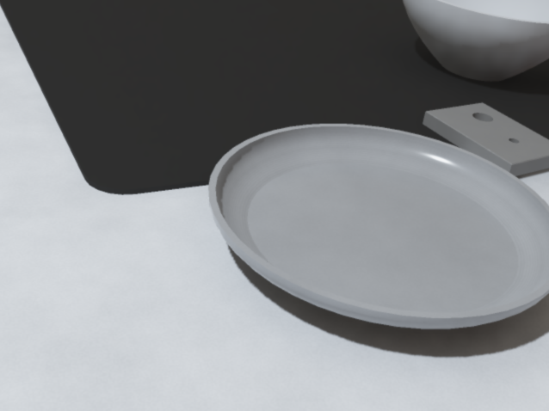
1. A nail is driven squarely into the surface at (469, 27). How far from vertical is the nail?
69°
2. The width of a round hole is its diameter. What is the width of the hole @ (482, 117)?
1.3 cm
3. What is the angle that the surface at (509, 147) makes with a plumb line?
88°
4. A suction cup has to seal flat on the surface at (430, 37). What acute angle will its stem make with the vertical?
51°
